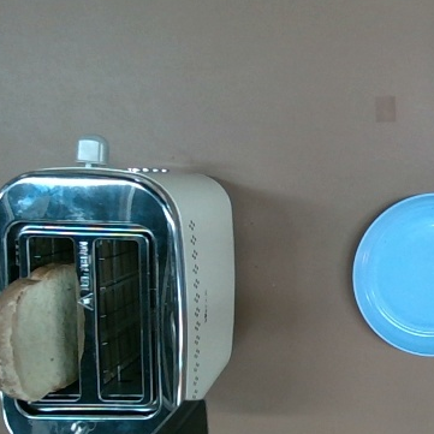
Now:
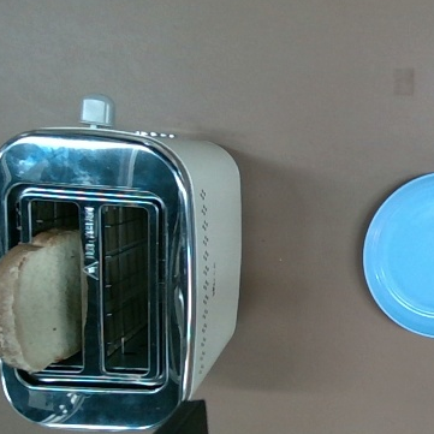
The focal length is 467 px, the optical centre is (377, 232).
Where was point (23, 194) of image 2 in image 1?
[22, 231]
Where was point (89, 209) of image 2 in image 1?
[83, 244]
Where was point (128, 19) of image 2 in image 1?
[122, 63]
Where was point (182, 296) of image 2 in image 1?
[173, 323]
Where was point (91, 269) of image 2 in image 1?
[87, 301]
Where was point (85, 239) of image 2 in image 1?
[80, 272]
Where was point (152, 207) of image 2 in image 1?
[142, 239]
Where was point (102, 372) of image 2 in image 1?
[99, 399]
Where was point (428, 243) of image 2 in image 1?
[416, 263]
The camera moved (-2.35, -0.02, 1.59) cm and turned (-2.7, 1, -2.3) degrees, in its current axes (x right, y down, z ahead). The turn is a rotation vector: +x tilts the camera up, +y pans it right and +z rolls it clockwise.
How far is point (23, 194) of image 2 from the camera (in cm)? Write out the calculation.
Same point in image 1: (22, 231)
Lens distortion: too large to triangulate
Estimated depth ≈ 35.1 cm
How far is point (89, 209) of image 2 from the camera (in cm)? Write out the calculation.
Same point in image 1: (83, 244)
Lens distortion: small
Without the rotation = (83, 244) rotated by (2.7, -1, 2.3) degrees = (72, 210)
Parallax in x = 72 - 89 = -17 px
Pixels from centre = 72 - 377 = -305 px
Depth = (focal length × move right - pixels from centre × move ahead) / parallax = (467 × (-2.35) - (-305) × 1.59) / (-17) = (-1097.45 - (-484.95)) / (-17) = -612.5 / (-17) = 36.0 cm
